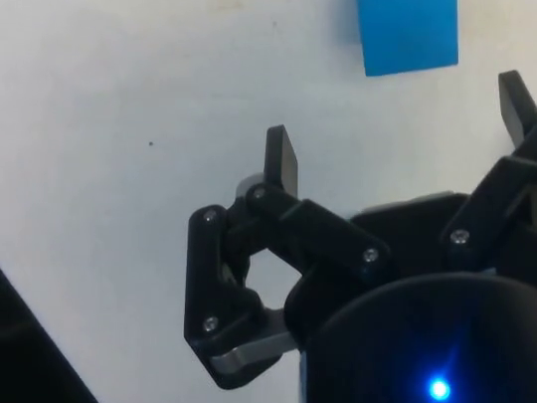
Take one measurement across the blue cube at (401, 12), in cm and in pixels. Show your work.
True size: about 5.0 cm
Edge pixels: (358, 18), (458, 5)
Apparent size = sqrt((458 - 358)^2 + (18 - 5)^2) = 101 px
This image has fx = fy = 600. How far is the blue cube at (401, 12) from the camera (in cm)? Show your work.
Distance from the camera = focal length * true size / apparent size = 600 * 5.0 / 101 = 29.7 cm
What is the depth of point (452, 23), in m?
0.309
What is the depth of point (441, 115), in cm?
39.5
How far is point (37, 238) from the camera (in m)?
0.477
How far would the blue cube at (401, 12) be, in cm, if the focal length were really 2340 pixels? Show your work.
Distance from the camera = focal length * true size / apparent size = 2340 * 5.0 / 101 = 115.8 cm
